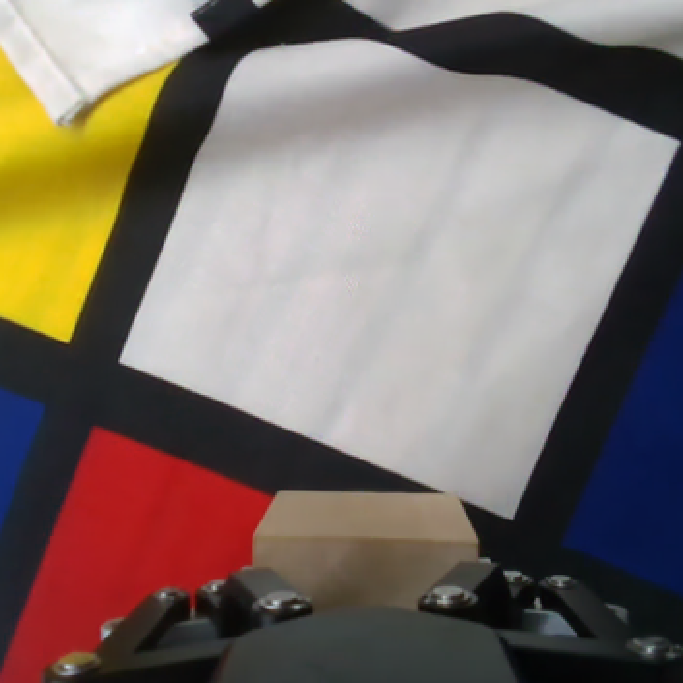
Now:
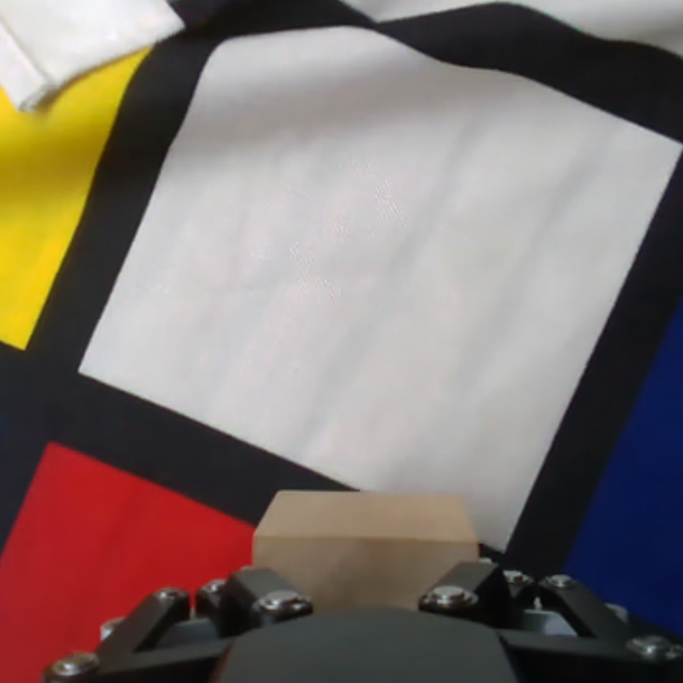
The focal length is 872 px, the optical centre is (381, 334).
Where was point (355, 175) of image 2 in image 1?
[369, 176]
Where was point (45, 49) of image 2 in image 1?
[78, 63]
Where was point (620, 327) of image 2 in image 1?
[618, 317]
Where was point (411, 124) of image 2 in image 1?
[421, 128]
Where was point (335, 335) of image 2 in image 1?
[353, 327]
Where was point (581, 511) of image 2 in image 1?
[581, 486]
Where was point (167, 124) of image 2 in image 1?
[193, 132]
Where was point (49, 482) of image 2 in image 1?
[94, 462]
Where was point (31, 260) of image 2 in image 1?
[72, 260]
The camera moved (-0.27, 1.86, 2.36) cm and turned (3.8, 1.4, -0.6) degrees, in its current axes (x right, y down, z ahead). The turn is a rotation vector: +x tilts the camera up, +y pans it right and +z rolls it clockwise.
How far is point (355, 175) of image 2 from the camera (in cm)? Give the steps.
Same point in image 1: (369, 176)
Lens distortion: small
Without the rotation = (369, 176) rotated by (-3.8, -1.4, 0.6) degrees = (349, 235)
Shift in y = 235 - 175 = 60 px
Pixels from centre = 235 - 334 = -99 px
Depth = (focal length × move down - pixels from centre × move ahead) / shift = (872 × 1.86 - (-99) × 2.36) / 60 = (1621.92 - (-233.64)) / 60 = 1855.56 / 60 = 30.9 cm
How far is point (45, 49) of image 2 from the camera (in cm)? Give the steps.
Same point in image 1: (78, 63)
Lens distortion: small
Without the rotation = (78, 63) rotated by (-3.8, -1.4, 0.6) degrees = (62, 120)
Shift in y = 120 - 49 = 71 px
Pixels from centre = 120 - 334 = -214 px
Depth = (focal length × move down - pixels from centre × move ahead) / shift = (872 × 1.86 - (-214) × 2.36) / 71 = (1621.92 - (-505.04)) / 71 = 2126.96 / 71 = 30.0 cm
